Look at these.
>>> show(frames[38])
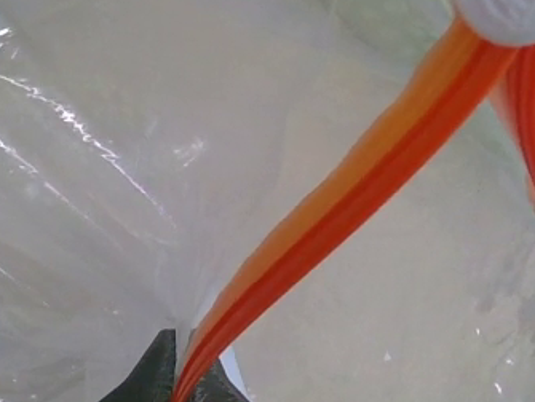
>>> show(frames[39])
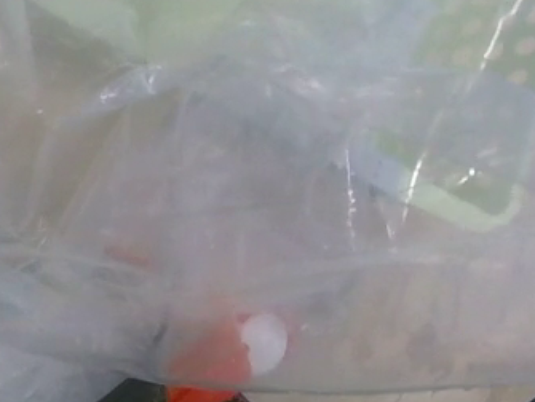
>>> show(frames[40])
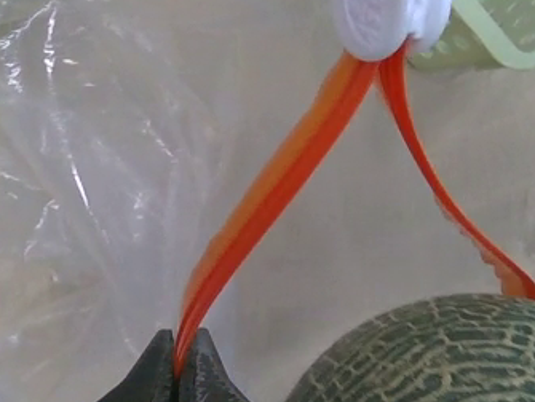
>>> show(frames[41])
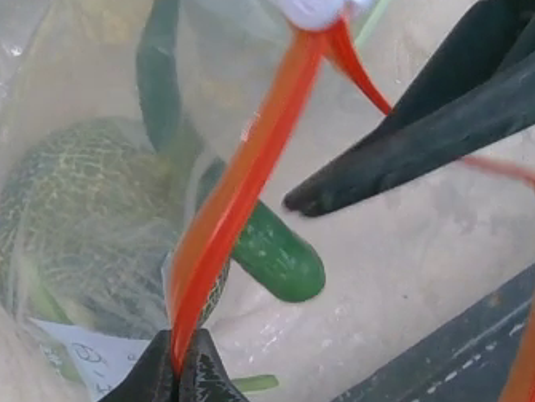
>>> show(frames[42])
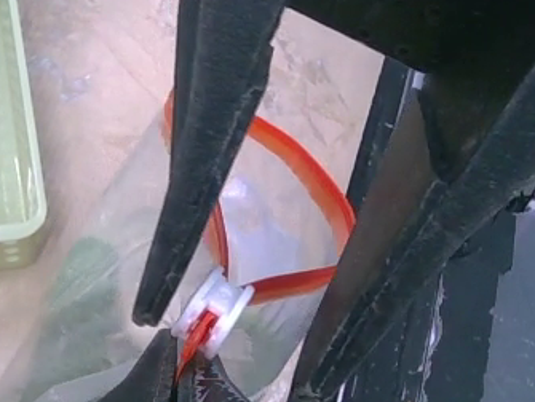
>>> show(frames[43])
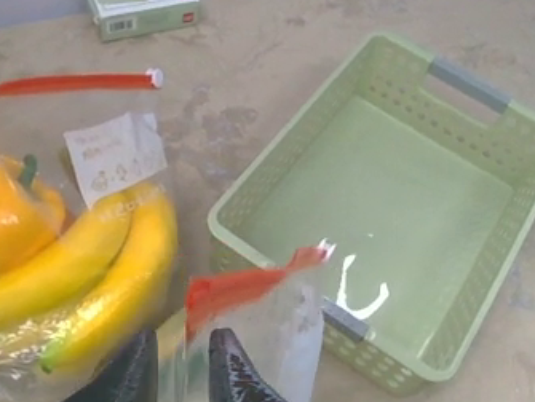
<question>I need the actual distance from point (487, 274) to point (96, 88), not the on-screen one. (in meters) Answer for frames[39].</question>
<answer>0.227 metres</answer>
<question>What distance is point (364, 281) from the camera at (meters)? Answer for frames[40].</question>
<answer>0.354 metres</answer>
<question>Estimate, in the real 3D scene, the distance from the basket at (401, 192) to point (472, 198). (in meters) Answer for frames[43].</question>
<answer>0.072 metres</answer>
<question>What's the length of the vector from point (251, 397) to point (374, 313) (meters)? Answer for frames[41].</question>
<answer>0.107 metres</answer>
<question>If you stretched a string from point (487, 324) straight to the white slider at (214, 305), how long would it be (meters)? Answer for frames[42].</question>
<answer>0.452 metres</answer>
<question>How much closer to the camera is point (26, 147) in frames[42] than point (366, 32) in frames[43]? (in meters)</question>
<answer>0.335 metres</answer>
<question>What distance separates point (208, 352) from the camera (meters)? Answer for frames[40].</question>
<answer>0.126 metres</answer>
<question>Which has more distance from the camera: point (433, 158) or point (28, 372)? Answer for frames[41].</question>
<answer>Point (28, 372)</answer>
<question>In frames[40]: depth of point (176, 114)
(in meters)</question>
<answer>0.310 metres</answer>
